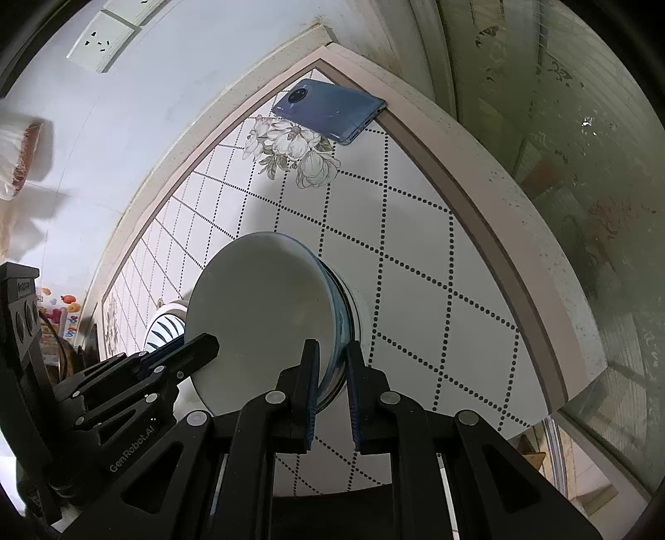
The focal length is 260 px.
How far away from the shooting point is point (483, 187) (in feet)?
0.572

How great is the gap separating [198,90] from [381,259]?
0.405 m

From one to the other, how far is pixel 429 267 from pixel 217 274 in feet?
0.499

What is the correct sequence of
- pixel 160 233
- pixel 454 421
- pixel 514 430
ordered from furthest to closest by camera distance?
pixel 160 233
pixel 514 430
pixel 454 421

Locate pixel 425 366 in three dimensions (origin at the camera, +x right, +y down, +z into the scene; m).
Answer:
(0.070, 0.063, 0.176)

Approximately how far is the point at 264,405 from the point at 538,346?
7.36 inches

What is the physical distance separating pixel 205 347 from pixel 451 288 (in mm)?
175

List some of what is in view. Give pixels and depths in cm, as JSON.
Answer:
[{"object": "leaf-stroke bowl", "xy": [164, 326], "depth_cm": 26.3}]

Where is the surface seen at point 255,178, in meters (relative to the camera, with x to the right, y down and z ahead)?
(-0.093, -0.126, 0.285)

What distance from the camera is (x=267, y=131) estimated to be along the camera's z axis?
29.5 cm

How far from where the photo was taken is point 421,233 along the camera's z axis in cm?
19.3

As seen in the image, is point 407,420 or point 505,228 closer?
point 407,420

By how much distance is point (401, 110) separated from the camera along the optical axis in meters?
0.216

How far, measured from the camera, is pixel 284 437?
0.062 m

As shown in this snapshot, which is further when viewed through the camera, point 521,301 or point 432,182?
point 432,182

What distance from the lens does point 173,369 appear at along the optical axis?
0.389 ft

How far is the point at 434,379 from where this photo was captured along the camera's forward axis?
0.171 m

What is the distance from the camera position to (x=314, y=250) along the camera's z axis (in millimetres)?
233
